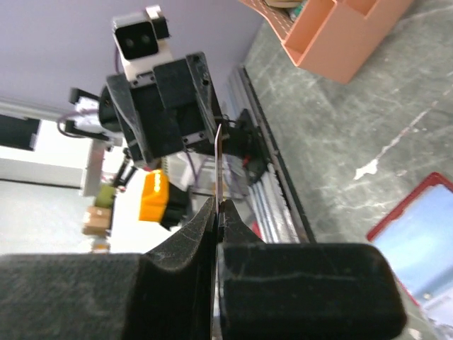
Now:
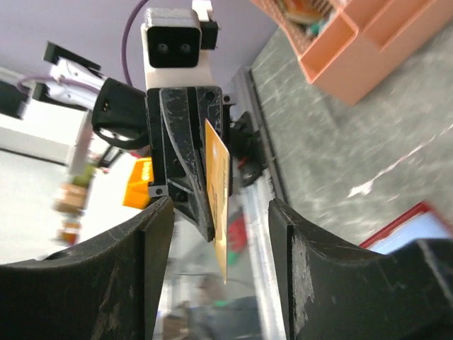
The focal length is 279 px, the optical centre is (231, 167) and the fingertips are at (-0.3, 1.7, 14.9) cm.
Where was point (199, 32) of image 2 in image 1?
[151, 25]
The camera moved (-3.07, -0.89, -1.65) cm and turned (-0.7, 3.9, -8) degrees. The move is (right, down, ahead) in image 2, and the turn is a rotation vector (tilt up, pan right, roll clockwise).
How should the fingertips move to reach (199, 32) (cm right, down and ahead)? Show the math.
Same point in image 1: (151, 25)
Lens distortion: small
Without the rotation = (151, 25) rotated by (0.7, -3.9, 8) degrees = (151, 6)
Disparity in x = 151 - 199 = -48 px
Pixels from centre = 151 - 231 = -80 px
Depth = (focal length * move right - pixels from centre * move ahead) / disparity = (279 * (-3.07) - (-80) * (-1.65)) / (-48) = (-856.53 - 132) / (-48) = -988.53 / (-48) = 20.6 cm
Right of the camera = (x - centre x) * depth / focal length = (199 - 231) * 20.6 / 279 = -2.4 cm
Down from the camera = (y - centre y) * depth / focal length = (32 - 167) * 20.6 / 279 = -10.0 cm
From the fingertips = (right, down, depth) - fingertips = (-2.4, -10.0, 20.6) - (-0.3, 1.7, 14.9) = (-2.1, -11.7, 5.7) cm
Would closing now pinch that exact spot? no
